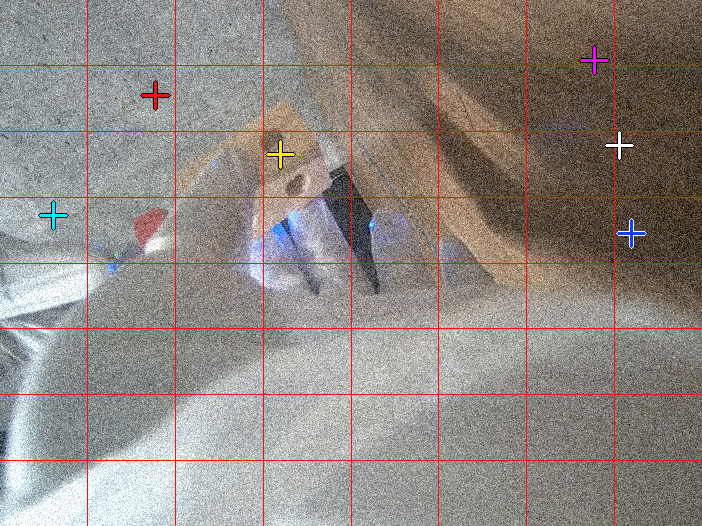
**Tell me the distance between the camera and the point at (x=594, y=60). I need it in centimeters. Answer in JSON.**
{"estimate_cm": 9.7}

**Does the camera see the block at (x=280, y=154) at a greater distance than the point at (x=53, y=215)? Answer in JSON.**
{"estimate": false}

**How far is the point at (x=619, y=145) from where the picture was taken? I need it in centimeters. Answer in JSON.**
{"estimate_cm": 10.2}

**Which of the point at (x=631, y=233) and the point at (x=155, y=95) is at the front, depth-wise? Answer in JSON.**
{"estimate": "point at (x=631, y=233)"}

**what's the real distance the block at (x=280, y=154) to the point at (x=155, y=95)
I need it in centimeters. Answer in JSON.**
{"estimate_cm": 67.2}

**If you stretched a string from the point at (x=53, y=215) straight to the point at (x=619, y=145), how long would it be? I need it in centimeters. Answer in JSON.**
{"estimate_cm": 98.1}

